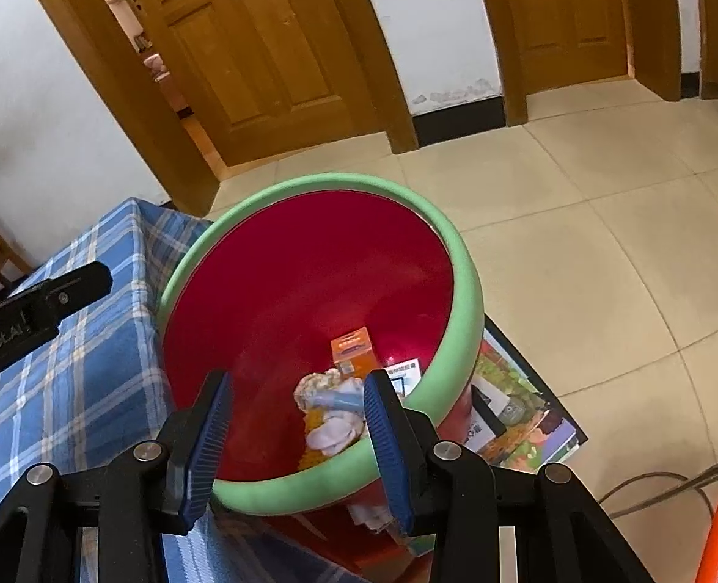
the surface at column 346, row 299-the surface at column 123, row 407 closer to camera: the surface at column 123, row 407
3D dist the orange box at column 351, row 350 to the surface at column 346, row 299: 57 mm
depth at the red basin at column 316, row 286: 376 mm
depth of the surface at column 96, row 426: 177 mm
